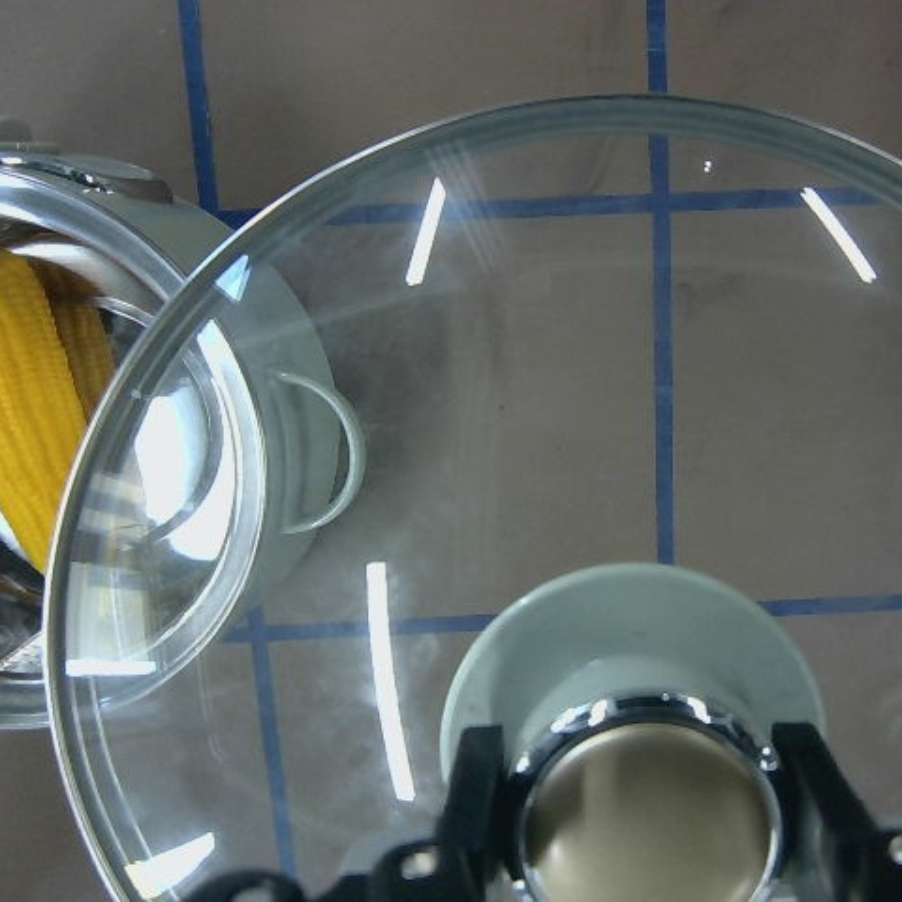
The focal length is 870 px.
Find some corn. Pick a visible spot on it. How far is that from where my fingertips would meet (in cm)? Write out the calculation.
Where the fingertips would meet: pixel (637, 771), depth ≈ 16.0 cm
Corn: pixel (27, 421), depth ≈ 39.5 cm
Forward = object depth - fingertip depth = 39.5 - 16.0 = 23.5 cm
Right of the fingertips ≈ -26.3 cm
Down from the fingertips ≈ -7.1 cm
Total distance = √(forward² + right² + down²) = √(23.5² + (-26.3)² + (-7.1)²) = 36.0 cm
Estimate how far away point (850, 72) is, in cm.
46.1
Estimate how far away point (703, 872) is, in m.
0.130
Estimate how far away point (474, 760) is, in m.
0.140
